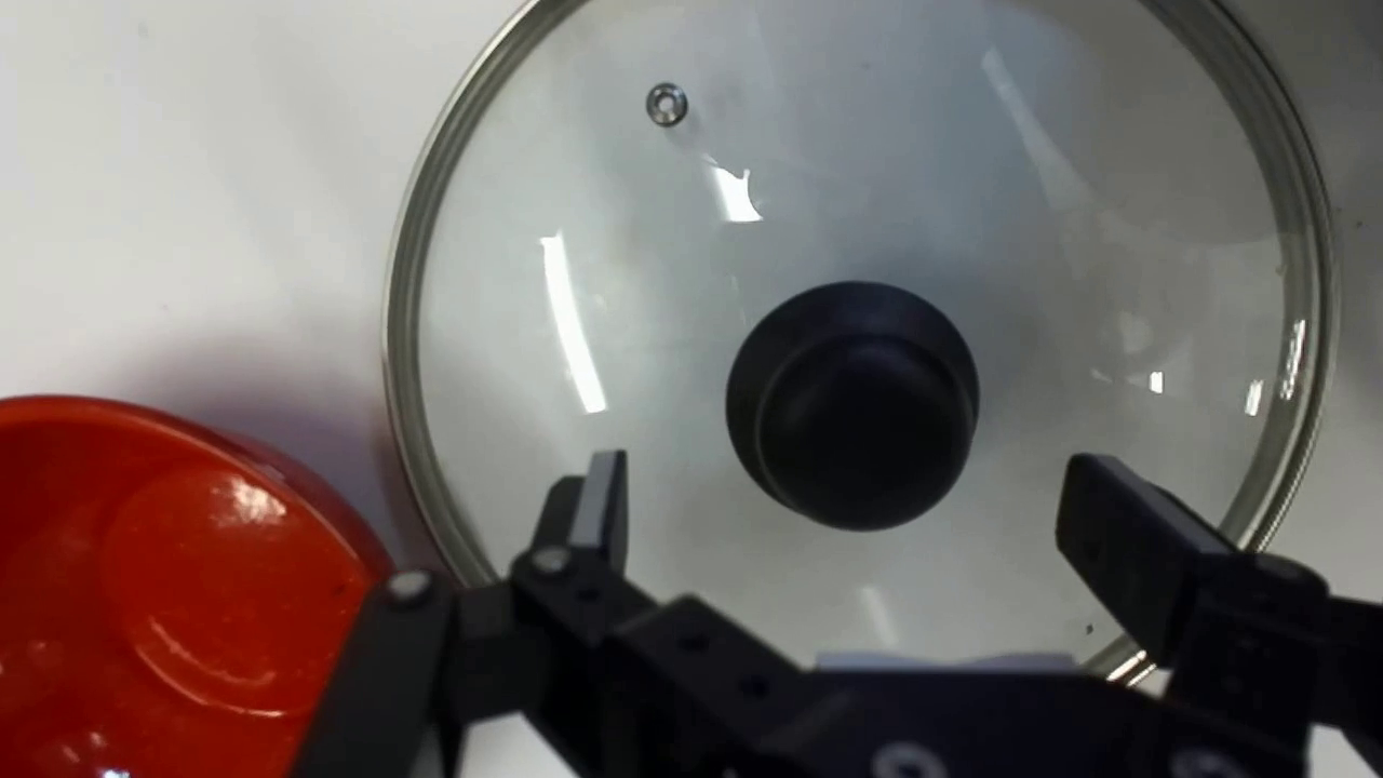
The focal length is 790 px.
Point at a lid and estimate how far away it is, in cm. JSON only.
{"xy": [861, 252], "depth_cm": 21.5}
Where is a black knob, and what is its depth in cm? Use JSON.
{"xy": [851, 392], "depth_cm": 17.0}
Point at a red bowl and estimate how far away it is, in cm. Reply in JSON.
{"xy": [195, 563], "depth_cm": 24.8}
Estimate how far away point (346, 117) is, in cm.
21.3
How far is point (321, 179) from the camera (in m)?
0.218
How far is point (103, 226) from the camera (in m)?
0.225
